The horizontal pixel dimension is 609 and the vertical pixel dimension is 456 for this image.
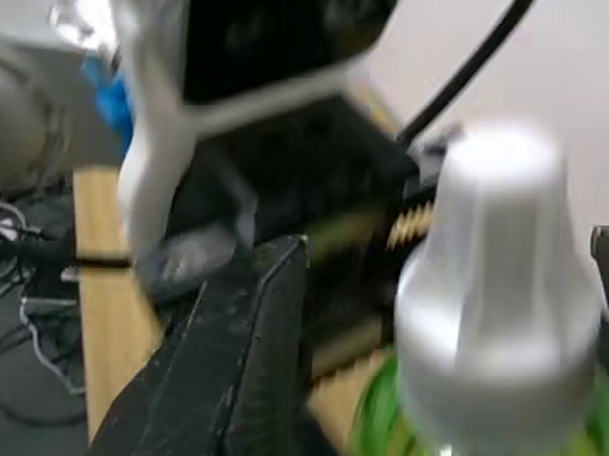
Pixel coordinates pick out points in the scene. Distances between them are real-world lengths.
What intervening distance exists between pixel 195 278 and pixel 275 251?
1.77 inches

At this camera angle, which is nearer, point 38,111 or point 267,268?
point 267,268

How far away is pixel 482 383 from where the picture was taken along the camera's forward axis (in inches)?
3.28

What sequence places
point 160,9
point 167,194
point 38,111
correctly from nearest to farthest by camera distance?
point 160,9 < point 167,194 < point 38,111

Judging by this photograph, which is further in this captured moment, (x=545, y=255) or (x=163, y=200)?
(x=163, y=200)

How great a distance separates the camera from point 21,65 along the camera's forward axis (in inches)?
7.64

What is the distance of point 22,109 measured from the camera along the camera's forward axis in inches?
7.87

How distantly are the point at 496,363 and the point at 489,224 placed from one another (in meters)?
0.018

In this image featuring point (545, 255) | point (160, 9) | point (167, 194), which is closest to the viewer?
point (545, 255)

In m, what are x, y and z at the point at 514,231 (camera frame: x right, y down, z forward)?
(0.025, 0.001, 0.078)

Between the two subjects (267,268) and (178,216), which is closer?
(267,268)

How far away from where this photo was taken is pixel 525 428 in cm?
8.6

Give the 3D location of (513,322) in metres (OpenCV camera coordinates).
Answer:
(0.026, 0.012, 0.082)

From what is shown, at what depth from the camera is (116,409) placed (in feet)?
0.229

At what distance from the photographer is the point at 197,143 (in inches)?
5.42

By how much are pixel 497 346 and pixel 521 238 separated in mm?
15

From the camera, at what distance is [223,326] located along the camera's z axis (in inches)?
2.93

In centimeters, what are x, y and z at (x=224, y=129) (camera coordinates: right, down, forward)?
(-1.6, -2.0, 13.9)

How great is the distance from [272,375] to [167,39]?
61mm

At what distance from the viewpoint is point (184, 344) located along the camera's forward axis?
0.241 ft

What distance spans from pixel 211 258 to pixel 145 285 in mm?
13

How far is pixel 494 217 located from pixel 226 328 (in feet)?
0.109

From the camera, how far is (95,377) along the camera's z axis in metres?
0.440
